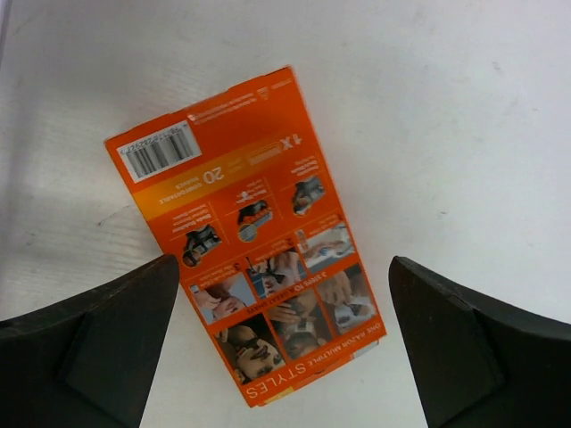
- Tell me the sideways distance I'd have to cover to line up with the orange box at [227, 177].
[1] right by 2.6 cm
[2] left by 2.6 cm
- 2
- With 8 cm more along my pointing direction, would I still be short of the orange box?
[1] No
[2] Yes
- 1
